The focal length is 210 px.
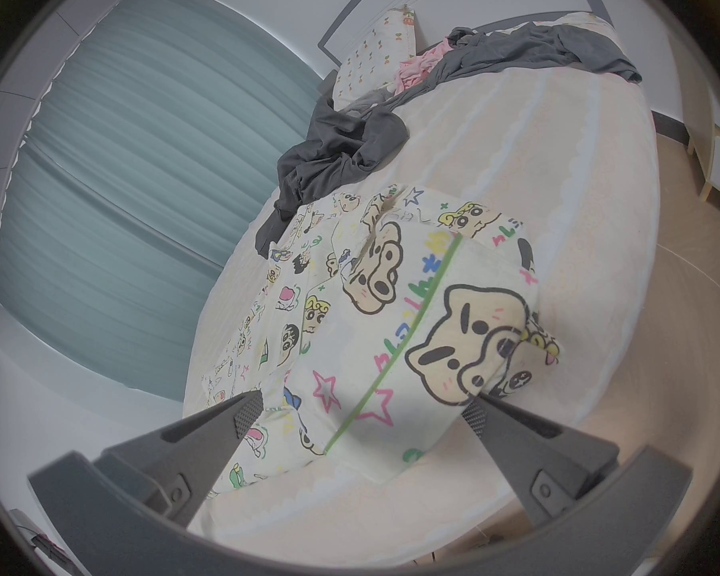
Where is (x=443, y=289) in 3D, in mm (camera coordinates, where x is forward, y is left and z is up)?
(81, -34, -1)

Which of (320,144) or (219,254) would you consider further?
(219,254)

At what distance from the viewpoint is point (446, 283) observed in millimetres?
81

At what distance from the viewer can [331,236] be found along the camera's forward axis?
265 millimetres

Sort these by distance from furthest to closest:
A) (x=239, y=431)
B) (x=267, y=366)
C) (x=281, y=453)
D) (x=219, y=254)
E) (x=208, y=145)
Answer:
(x=219, y=254), (x=208, y=145), (x=267, y=366), (x=281, y=453), (x=239, y=431)

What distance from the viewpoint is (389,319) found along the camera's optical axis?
0.094 meters

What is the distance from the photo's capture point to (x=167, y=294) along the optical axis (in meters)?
1.267

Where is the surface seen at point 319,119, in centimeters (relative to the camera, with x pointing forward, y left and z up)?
(33.0, 7.7, 32.8)

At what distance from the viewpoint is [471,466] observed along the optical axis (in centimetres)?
7.6

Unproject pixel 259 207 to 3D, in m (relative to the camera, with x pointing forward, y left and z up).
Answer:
(1.404, 0.752, 0.608)

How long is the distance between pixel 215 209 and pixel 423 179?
1.581m

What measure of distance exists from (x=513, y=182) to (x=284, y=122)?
5.673ft

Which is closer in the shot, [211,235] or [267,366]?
[267,366]

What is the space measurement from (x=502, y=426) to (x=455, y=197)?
0.179m

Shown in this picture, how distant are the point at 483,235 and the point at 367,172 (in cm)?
23.7

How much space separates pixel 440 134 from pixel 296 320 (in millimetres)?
312

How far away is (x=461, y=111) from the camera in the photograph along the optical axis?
0.228m

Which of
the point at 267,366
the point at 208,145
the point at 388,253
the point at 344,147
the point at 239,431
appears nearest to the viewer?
the point at 239,431

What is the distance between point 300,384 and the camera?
0.120 m

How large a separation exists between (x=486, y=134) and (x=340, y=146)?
0.259 m

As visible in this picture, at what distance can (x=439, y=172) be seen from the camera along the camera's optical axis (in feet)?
0.662

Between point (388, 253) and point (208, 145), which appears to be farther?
point (208, 145)

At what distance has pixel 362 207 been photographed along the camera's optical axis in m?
0.234
